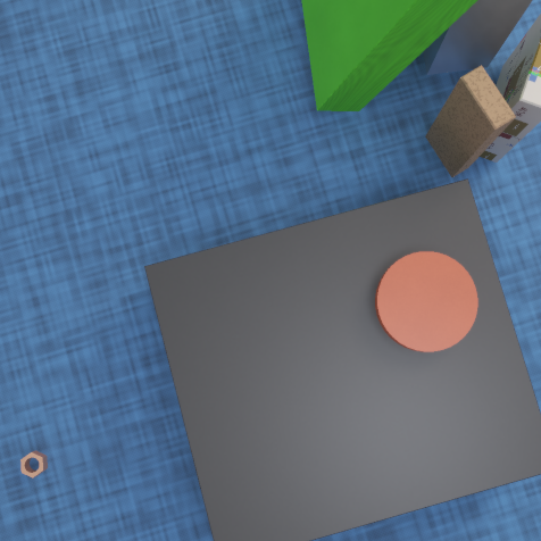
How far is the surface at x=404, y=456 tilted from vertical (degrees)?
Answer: 90
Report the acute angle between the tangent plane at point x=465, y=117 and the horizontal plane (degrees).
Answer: 90
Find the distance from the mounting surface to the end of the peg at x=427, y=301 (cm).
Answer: 1.0
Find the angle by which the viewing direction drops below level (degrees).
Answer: 82
